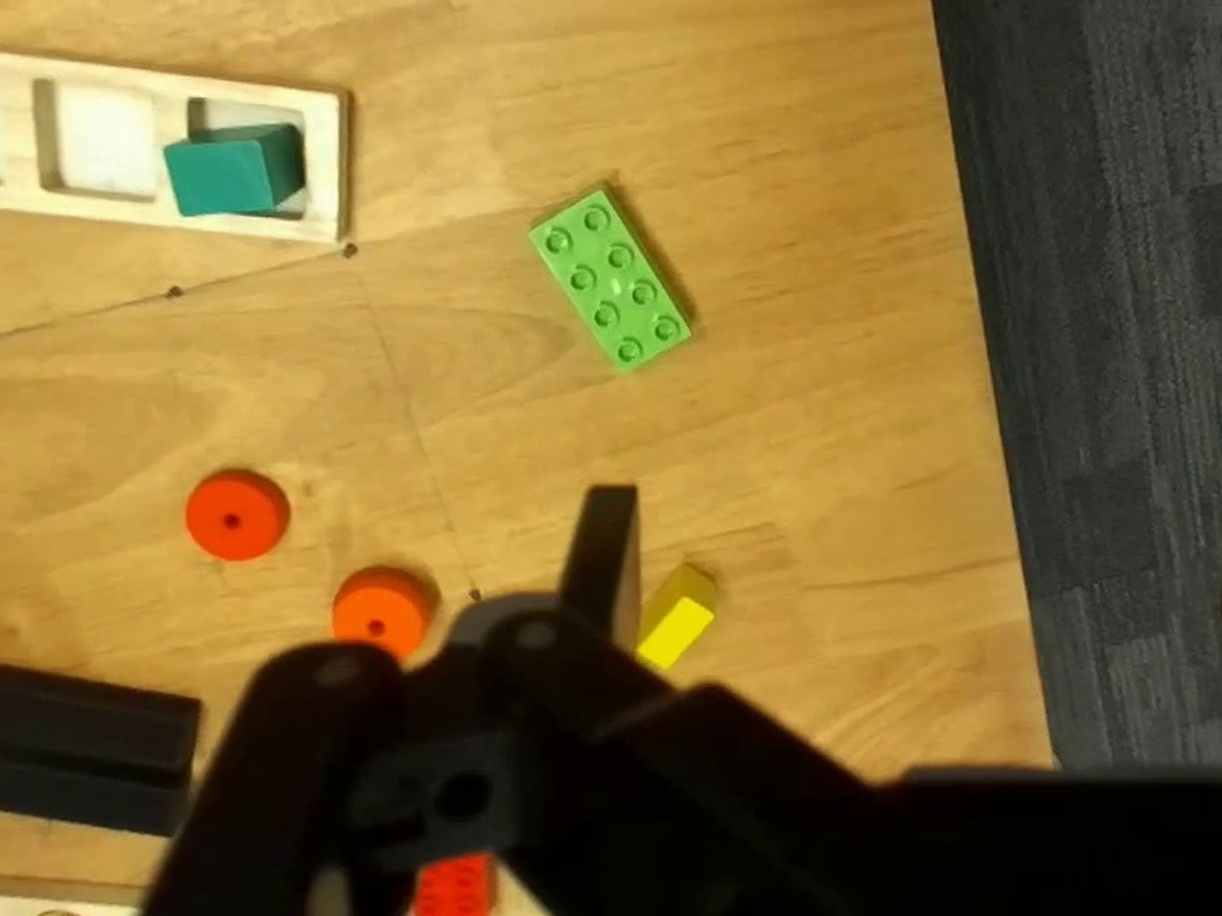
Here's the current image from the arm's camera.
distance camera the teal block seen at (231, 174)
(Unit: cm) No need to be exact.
37 centimetres from the camera.

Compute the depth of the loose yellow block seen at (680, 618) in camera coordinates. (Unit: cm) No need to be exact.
That's 44 centimetres.

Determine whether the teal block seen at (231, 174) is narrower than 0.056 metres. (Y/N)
Y

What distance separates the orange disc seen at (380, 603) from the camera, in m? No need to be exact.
It's 0.44 metres away.

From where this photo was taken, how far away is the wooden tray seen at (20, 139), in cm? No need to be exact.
38 centimetres from the camera.

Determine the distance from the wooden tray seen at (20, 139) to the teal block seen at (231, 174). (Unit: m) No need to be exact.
~0.08 metres

